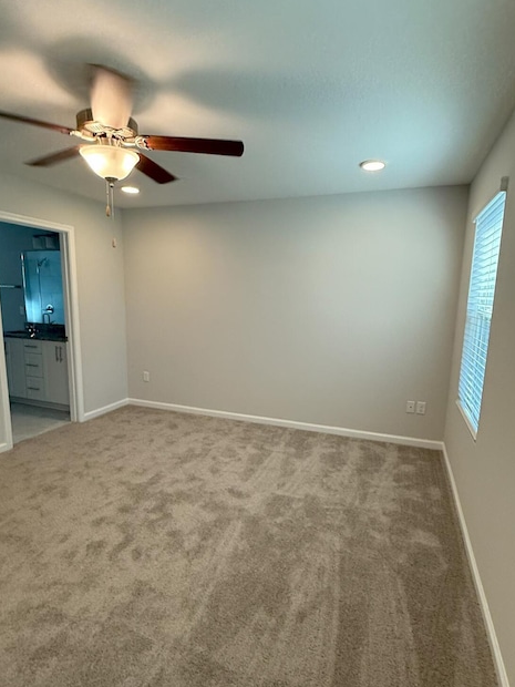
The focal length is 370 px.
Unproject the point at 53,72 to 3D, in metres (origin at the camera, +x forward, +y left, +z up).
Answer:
(1.75, 0.92, 1.21)

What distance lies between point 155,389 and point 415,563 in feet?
11.7

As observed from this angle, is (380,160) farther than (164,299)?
No

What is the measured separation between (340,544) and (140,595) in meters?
1.15

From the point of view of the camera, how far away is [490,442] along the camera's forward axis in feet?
6.12

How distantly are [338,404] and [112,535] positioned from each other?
96.3 inches

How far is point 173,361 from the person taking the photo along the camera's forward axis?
181 inches

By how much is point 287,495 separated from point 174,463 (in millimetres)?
1064

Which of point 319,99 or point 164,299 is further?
point 164,299

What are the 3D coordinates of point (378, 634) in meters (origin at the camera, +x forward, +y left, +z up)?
(1.60, -0.53, -1.29)

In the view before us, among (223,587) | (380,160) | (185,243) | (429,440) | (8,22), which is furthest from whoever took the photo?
(185,243)

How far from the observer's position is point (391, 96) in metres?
1.87

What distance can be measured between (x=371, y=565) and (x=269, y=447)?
1.67 metres

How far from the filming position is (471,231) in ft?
9.97

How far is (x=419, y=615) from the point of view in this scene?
1.70m

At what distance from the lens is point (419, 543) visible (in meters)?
2.20

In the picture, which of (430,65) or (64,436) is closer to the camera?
(430,65)

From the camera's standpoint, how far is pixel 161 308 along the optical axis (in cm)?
458

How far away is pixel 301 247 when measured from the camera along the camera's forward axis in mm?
3855

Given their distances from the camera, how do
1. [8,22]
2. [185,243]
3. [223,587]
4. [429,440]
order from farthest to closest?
[185,243] > [429,440] > [223,587] > [8,22]

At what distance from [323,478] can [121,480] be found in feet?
5.29

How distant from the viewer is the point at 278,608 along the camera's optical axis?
67.9 inches

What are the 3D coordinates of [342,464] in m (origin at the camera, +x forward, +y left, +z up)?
(3.23, -0.75, -1.07)
